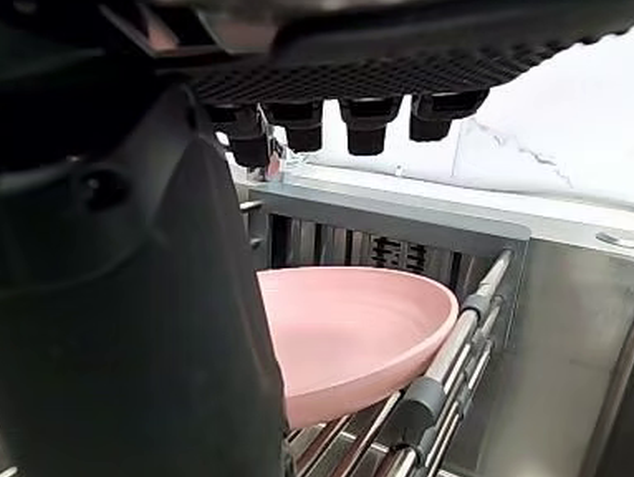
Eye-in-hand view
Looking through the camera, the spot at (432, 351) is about 21.8 cm away.
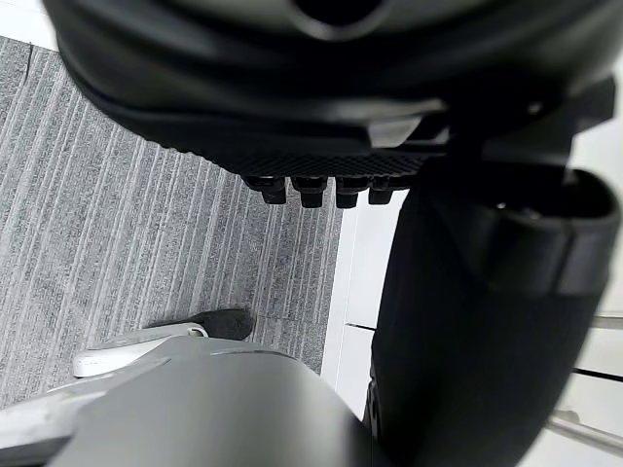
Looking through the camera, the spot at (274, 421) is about 6.8 cm away.
